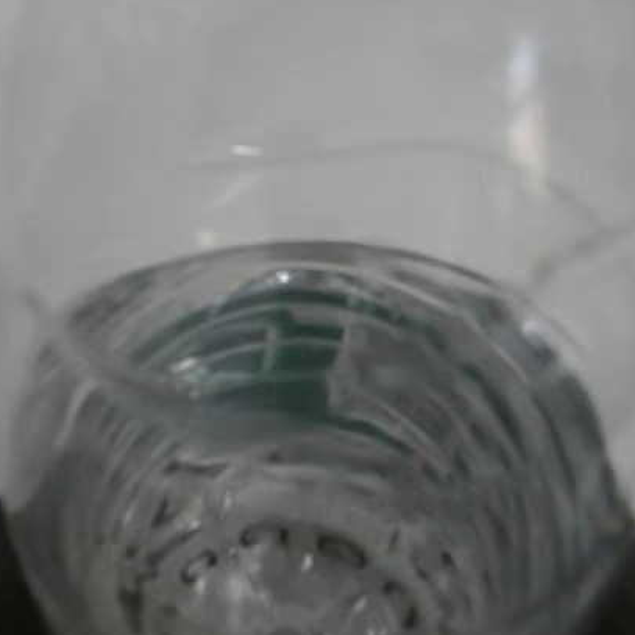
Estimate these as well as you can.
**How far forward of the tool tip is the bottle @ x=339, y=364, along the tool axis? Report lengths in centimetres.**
About 5.8cm.

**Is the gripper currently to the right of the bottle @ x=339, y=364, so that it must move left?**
No.

